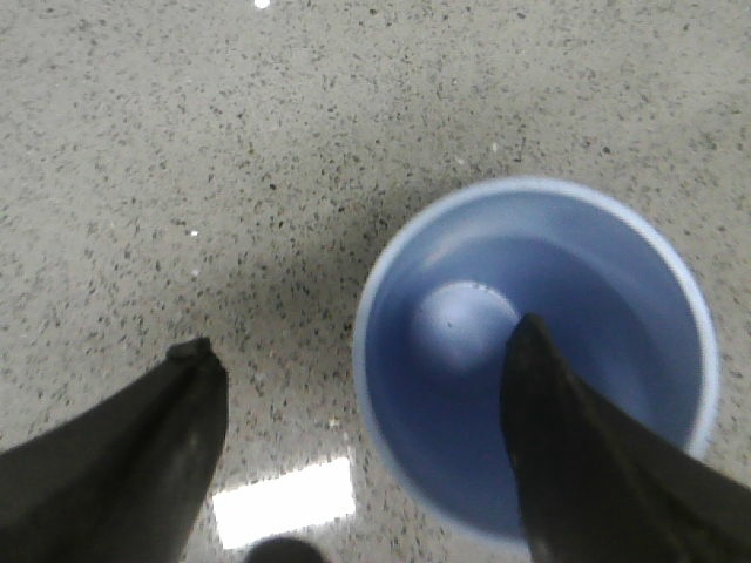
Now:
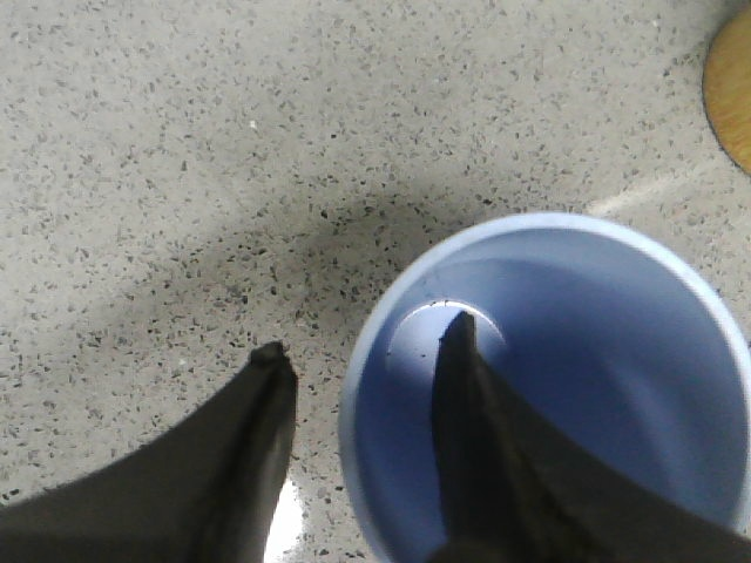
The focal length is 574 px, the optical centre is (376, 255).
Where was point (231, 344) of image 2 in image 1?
[696, 180]
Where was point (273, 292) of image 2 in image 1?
[741, 149]
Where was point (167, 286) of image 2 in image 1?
[653, 119]
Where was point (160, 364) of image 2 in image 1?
[634, 178]
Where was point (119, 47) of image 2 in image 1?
out of view
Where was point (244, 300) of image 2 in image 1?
[715, 148]
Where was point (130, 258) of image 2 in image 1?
[629, 89]
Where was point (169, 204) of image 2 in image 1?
[669, 55]
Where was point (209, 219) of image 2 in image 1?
[700, 76]
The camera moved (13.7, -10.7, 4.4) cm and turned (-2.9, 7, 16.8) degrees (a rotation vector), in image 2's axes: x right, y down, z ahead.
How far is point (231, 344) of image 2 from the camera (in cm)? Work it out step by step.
In image 1: (696, 180)
Lens distortion: small
Without the rotation = (696, 180) rotated by (2.9, -7, -16.8) degrees = (576, 80)
Shift in x = 576 − 231 = 345 px
Pixels from centre = 576 − 376 = 200 px
Depth = (focal length × move right − pixels from centre × move ahead) ÷ shift = (574 × 13.7 − 200 × 4.4) ÷ 345 = (7863.8 − 880) ÷ 345 = 6983.8 ÷ 345 = 20.2 cm
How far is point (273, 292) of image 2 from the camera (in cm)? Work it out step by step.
In image 1: (741, 149)
Lens distortion: small
Without the rotation = (741, 149) rotated by (2.9, -7, -16.8) degrees = (608, 40)
Shift in x = 608 − 273 = 335 px
Pixels from centre = 608 − 376 = 232 px
Depth = (focal length × move right − pixels from centre × move ahead) ÷ shift = (574 × 13.7 − 232 × 4.4) ÷ 335 = (7863.8 − 1020.8) ÷ 335 = 6843 ÷ 335 = 20.4 cm
